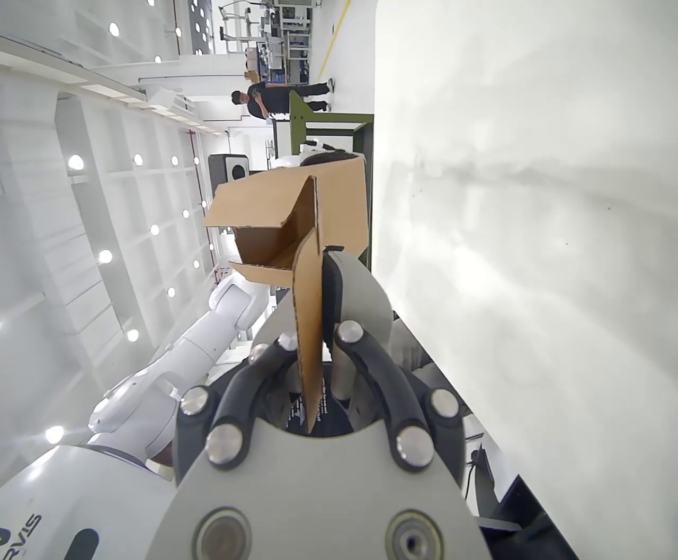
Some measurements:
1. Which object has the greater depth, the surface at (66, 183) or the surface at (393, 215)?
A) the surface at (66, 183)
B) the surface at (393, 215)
A
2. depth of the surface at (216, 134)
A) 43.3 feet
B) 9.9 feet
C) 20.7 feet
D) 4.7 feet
C
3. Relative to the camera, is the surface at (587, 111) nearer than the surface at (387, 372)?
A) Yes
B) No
B
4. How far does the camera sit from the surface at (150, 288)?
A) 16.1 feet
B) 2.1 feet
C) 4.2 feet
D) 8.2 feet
A
